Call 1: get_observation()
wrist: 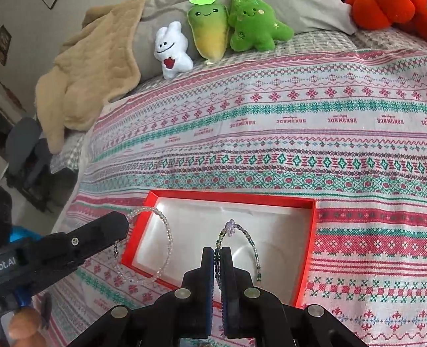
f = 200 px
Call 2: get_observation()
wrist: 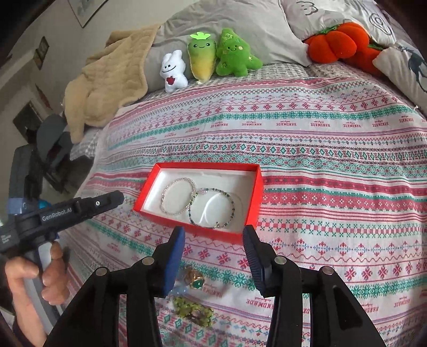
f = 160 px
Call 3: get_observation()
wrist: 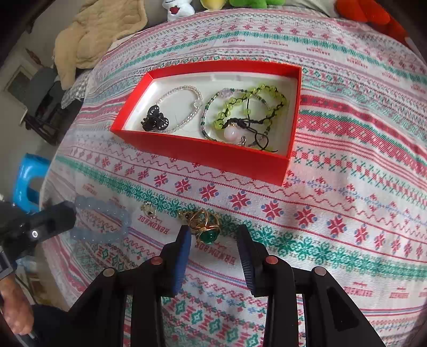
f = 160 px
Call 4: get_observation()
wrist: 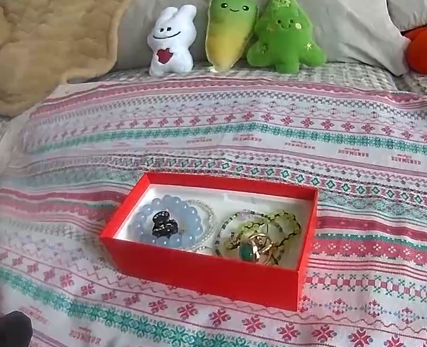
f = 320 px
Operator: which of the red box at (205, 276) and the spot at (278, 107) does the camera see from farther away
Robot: The spot at (278, 107)
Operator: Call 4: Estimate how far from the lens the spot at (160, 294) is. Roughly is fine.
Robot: 27 cm
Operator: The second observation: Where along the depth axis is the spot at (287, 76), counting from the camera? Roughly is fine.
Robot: 38 cm
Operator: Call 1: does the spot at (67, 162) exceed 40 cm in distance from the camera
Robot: Yes
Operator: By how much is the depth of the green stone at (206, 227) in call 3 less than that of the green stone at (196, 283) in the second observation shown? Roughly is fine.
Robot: 6 cm
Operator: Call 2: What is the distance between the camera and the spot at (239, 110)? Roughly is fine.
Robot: 33 cm
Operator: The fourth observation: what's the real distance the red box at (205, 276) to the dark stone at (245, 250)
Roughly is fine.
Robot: 4 cm
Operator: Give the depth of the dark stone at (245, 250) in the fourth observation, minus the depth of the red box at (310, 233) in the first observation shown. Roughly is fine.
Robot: 11 cm
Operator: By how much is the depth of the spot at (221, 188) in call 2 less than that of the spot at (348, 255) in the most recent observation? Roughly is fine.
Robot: 4 cm
